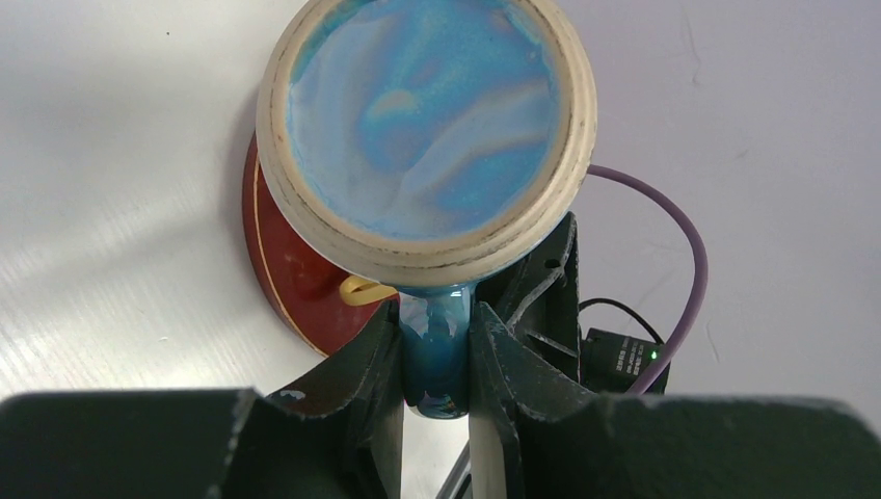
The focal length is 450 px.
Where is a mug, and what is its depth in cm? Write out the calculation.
Pixel: (426, 101)
Opposite edges: (279, 209), (567, 209)
Apparent span = 567 − 279 = 288 px
Actual span ≈ 6.8 cm
Distance from the camera = focal length × actual span / apparent span = 450 × 6.8 / 288 = 10.6 cm
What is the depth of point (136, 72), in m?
0.28
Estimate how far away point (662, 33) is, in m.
0.49
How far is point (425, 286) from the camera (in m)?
0.10
